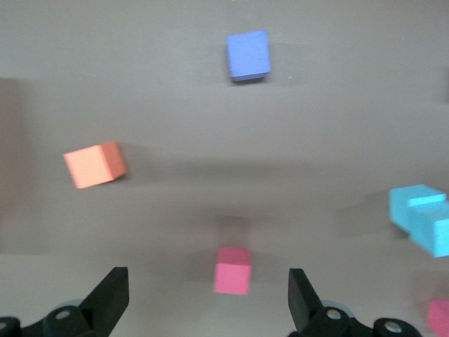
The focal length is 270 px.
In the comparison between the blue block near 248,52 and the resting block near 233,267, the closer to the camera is the blue block.
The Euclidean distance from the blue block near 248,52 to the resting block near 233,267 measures 35.0 cm.
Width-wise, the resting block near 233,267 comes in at 6.3 cm.
